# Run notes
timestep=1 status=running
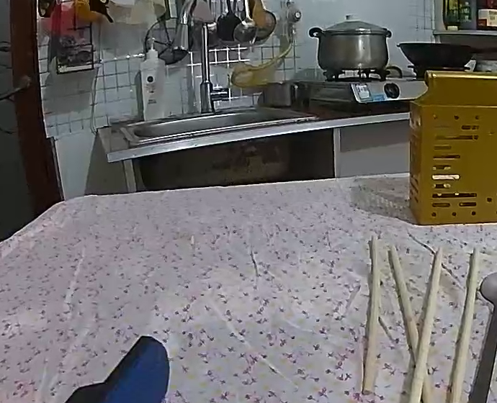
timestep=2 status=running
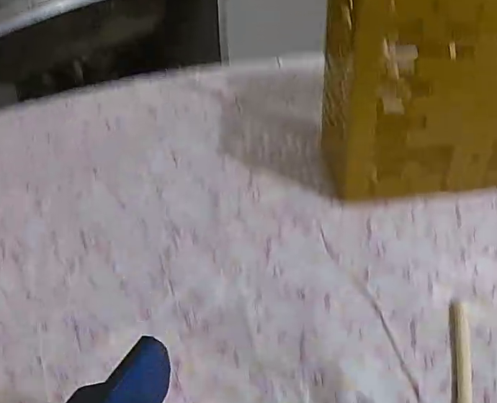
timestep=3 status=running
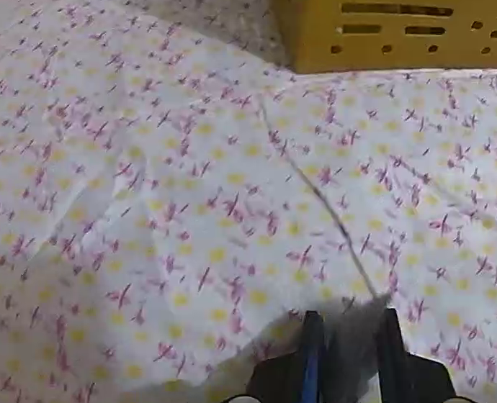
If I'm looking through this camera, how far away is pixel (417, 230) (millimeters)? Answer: I'd estimate 141 millimetres.
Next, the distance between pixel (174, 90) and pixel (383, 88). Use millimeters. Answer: Straight line: 85 millimetres.
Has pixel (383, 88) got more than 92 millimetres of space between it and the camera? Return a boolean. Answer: True
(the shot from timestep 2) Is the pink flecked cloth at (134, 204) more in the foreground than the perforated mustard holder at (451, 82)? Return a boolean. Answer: False
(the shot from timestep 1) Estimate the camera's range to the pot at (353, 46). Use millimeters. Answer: 1383 millimetres, roughly.
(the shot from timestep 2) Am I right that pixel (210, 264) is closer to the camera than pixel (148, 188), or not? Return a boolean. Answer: True
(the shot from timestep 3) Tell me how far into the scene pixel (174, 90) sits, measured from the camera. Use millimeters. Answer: Maybe 171 millimetres.
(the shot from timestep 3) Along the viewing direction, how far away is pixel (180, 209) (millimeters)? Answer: I'd say 144 millimetres.
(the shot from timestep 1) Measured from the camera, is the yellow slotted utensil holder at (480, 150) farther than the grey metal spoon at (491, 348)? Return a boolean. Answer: True
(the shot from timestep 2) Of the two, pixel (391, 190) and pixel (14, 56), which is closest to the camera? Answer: Pixel (391, 190).
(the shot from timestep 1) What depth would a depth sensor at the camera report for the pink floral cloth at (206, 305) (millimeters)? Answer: I'd estimate 334 millimetres.
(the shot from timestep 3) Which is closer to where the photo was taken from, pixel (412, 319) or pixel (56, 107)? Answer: Pixel (412, 319).
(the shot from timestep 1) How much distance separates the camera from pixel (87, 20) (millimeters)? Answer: Roughly 1359 millimetres from the viewpoint.
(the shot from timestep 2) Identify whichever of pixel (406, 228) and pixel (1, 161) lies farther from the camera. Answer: Pixel (1, 161), I'd say.
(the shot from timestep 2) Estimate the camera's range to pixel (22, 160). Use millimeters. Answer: About 317 millimetres from the camera.
